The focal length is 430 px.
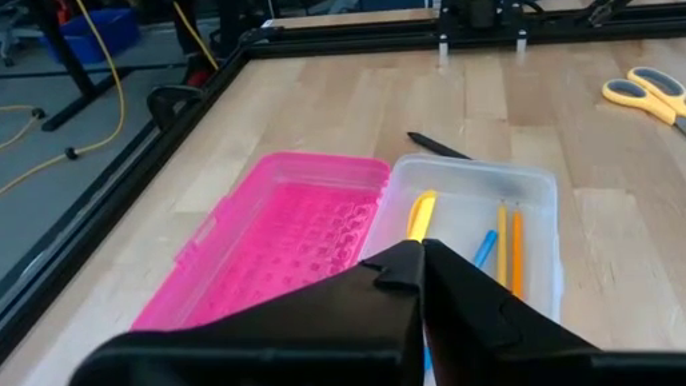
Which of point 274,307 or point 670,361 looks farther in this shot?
point 274,307

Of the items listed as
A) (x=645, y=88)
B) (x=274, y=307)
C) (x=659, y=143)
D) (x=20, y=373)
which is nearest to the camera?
(x=274, y=307)

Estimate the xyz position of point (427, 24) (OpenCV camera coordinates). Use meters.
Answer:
(0.130, -0.257, 0.648)

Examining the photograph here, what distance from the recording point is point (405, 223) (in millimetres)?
362

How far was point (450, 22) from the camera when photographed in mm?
620

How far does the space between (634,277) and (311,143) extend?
0.33m

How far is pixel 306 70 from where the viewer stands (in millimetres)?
636

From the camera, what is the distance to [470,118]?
47.5 cm

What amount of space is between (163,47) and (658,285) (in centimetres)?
361.4

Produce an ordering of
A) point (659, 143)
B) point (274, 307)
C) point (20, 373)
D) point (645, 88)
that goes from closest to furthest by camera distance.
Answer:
1. point (274, 307)
2. point (20, 373)
3. point (659, 143)
4. point (645, 88)

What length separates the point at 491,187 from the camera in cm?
36.5

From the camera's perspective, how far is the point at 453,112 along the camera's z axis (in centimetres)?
49.1

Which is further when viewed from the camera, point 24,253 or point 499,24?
point 24,253

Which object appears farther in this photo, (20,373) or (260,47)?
(260,47)

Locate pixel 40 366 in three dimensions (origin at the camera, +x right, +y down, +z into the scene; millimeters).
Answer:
(-220, 127, 330)

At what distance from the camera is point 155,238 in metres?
0.41

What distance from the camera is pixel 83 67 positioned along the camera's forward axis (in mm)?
2884

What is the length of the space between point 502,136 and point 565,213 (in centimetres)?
12.0

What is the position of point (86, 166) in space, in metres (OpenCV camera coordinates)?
(-1.286, -0.135, 2.242)

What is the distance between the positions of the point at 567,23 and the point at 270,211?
48.4cm

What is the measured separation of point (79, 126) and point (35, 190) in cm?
58.2

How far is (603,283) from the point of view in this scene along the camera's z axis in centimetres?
29.4
